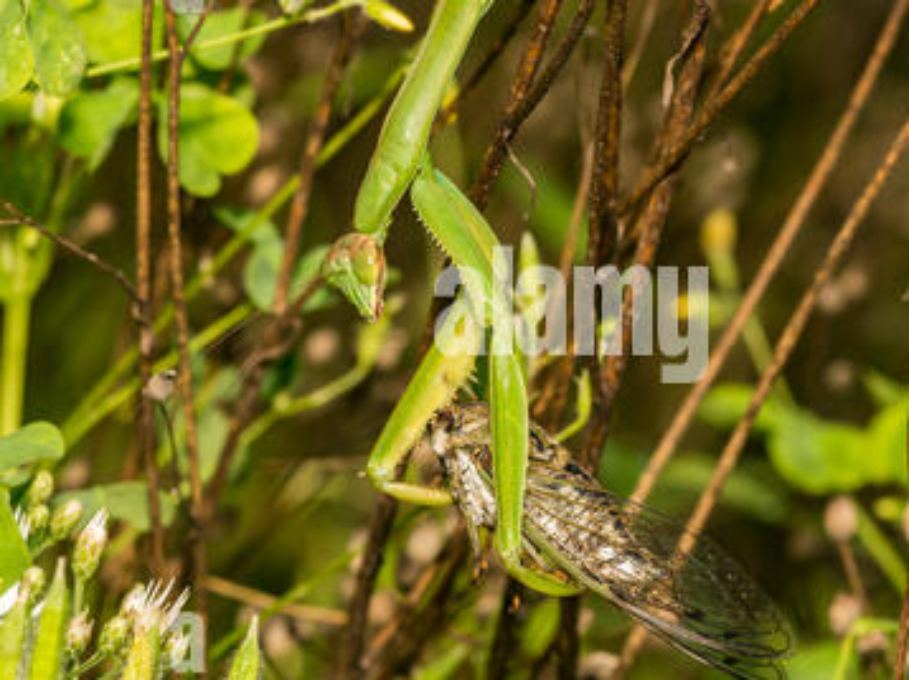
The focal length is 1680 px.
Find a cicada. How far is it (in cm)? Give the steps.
Pixel: (618, 551)
Edge pixels: (430, 427), (785, 655)
Size in the image = sqrt((785 - 430)^2 + (655 - 427)^2) = 422 px
Actual size ≈ 4.1 cm
Depth = focal length * actual size / size in the image = 1680 * 4.1 / 422 = 16.3 cm
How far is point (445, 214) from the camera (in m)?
0.153
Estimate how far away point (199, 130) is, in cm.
19.6
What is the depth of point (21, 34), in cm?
16.4
